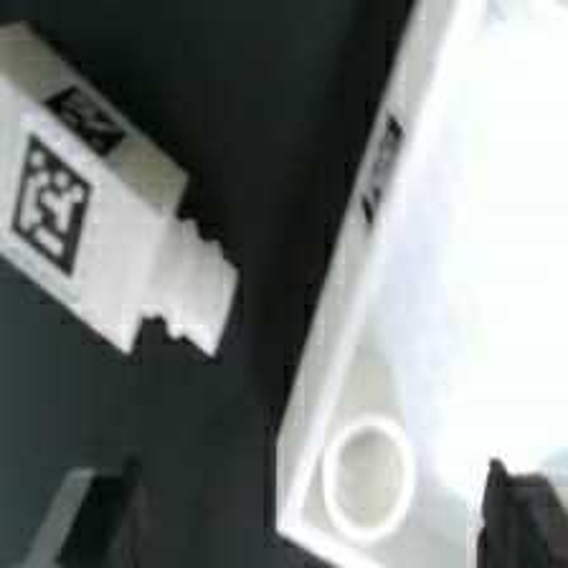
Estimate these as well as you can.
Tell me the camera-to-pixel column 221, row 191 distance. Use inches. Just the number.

6.0

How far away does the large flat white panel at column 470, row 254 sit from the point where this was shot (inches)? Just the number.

6.2

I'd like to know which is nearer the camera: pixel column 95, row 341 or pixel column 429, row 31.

pixel column 429, row 31

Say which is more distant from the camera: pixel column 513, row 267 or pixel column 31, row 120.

pixel column 513, row 267

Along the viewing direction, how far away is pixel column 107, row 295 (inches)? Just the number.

5.0

